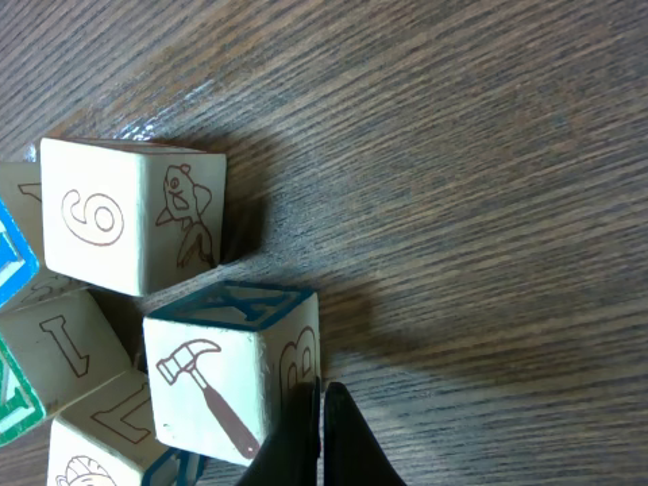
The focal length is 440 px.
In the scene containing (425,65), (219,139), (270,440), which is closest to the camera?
(270,440)

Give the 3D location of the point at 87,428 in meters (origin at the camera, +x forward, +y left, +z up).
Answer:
(0.109, 0.060, -0.047)

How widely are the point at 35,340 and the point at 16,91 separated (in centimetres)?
7.8

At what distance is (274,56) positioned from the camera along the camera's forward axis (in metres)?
0.102

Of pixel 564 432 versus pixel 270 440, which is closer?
pixel 270 440

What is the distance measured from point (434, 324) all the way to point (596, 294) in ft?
0.109

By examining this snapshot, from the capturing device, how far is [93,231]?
9.2cm

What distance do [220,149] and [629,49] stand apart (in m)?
0.089

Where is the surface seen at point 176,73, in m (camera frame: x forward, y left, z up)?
(0.112, 0.038, 0.044)

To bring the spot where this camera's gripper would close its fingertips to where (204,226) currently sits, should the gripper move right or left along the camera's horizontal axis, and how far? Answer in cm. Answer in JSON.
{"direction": "left", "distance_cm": 2.8}

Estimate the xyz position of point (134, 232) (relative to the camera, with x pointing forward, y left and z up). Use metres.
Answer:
(0.088, 0.038, 0.002)

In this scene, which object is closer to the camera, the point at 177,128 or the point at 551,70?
the point at 551,70

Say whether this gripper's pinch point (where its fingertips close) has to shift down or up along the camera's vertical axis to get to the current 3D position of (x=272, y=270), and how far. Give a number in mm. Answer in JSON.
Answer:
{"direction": "up", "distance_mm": 27}

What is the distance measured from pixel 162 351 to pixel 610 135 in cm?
9.8

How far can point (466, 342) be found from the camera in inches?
3.89

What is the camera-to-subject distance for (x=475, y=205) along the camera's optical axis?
3.64 inches

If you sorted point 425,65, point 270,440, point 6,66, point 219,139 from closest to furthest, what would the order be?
1. point 270,440
2. point 425,65
3. point 219,139
4. point 6,66

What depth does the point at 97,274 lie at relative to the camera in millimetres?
94

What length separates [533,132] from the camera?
0.282 feet

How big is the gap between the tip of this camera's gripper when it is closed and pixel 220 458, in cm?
2.4

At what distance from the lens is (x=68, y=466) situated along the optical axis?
0.112 metres

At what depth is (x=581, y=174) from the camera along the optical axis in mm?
84

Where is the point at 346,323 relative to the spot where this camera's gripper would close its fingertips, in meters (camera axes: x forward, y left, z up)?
(0.014, -0.006, 0.015)

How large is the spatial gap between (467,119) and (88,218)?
8.2cm

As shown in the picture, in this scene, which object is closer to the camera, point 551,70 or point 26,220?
point 551,70

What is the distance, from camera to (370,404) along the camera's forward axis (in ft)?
0.363
